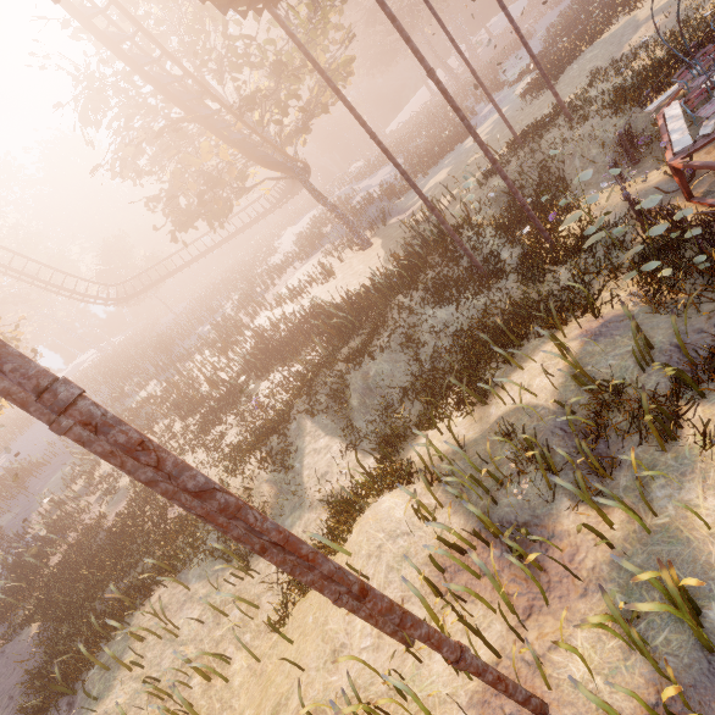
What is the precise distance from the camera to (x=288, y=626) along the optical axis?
8.48m

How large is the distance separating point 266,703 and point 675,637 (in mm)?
6184

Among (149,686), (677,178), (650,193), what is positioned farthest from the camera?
(650,193)

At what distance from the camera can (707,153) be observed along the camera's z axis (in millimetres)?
9373

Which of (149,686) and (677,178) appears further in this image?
(149,686)

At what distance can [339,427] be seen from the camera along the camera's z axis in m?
12.7

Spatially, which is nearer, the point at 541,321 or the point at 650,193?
the point at 541,321

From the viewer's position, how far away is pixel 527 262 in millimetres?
11523

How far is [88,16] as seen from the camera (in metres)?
12.5

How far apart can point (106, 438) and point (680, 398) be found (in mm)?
6923

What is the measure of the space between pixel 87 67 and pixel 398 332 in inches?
893

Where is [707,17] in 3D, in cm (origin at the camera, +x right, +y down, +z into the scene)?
(1237, -1201, 1312)

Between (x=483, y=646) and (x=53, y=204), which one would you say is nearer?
(x=483, y=646)

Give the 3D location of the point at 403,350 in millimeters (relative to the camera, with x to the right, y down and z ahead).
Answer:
(1501, -229, 12557)

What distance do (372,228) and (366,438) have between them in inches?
700

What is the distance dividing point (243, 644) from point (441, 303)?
1028 centimetres

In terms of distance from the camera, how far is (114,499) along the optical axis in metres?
18.7

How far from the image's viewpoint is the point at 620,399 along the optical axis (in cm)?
590

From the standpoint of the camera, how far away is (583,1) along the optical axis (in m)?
30.7

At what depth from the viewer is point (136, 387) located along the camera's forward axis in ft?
102

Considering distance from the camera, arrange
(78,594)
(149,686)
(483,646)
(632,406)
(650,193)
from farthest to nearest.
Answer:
1. (78,594)
2. (650,193)
3. (149,686)
4. (632,406)
5. (483,646)

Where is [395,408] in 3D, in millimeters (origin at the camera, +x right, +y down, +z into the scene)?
(1179, 1511, 11747)

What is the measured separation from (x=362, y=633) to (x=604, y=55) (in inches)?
1010
